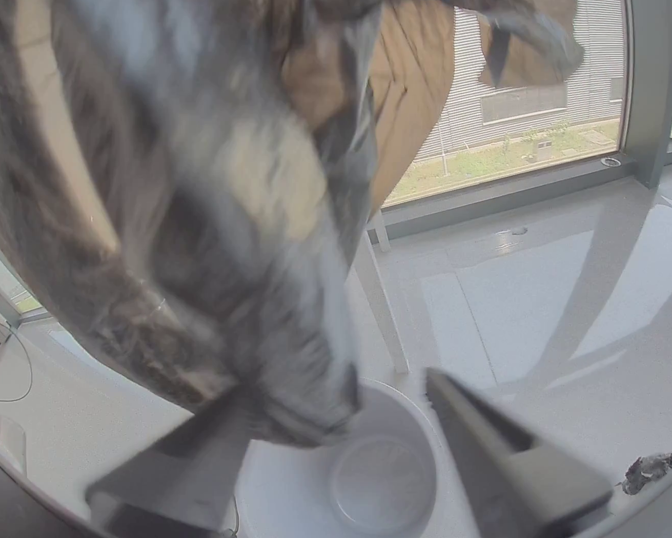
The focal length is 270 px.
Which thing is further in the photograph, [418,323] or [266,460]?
[418,323]

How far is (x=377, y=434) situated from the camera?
0.422 meters

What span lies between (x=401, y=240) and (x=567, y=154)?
0.648 metres

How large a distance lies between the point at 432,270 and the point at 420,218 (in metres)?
0.163

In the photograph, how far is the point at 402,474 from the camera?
15.02 inches

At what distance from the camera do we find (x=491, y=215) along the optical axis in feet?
2.363

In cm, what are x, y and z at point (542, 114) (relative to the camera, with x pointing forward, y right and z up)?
(57.4, 61.8, 44.2)

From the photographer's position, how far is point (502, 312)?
1.730 feet

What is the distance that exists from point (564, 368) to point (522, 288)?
20.8 cm

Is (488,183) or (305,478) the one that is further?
(488,183)

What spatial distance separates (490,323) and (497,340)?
45mm

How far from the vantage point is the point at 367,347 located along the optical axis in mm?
595

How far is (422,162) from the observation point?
0.727 metres

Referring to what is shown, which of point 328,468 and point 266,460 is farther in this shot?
point 328,468

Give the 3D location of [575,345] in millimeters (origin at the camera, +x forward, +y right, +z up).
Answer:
(409, 474, -167)

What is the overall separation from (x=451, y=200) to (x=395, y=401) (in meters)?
0.647

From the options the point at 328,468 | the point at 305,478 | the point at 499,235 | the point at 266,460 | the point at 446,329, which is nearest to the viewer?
the point at 266,460

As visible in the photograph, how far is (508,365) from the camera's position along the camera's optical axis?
0.450 m

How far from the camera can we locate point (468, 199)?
714mm

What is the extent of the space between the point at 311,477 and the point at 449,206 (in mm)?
725

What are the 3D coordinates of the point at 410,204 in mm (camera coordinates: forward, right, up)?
(785, 232, 195)

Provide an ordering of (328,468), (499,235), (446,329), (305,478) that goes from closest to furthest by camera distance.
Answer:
(305,478)
(328,468)
(446,329)
(499,235)

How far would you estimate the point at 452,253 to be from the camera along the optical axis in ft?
2.268
